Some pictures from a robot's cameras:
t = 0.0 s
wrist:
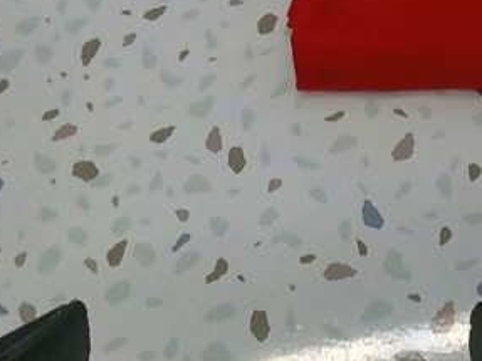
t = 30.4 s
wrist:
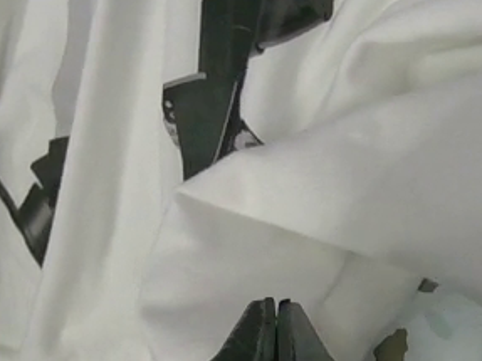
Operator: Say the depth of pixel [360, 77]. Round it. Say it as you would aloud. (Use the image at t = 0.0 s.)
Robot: Forty-six centimetres.
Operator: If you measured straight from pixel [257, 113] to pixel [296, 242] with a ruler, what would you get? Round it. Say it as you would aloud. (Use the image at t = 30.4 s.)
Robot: Six centimetres.
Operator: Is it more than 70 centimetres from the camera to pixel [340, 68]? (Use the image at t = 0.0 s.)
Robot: No.
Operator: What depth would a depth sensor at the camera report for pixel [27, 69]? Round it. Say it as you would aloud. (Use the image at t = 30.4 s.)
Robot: Thirty-five centimetres.
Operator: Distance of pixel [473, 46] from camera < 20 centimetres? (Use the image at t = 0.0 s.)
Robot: No.
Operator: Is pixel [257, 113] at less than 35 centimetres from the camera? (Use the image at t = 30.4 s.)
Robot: Yes.
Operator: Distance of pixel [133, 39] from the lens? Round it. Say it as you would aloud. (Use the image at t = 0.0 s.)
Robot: Fifty-three centimetres.
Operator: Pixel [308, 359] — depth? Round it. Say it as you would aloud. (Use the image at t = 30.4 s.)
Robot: Ten centimetres.
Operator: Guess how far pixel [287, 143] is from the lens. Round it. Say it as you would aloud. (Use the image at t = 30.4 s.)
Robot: Eighteen centimetres.
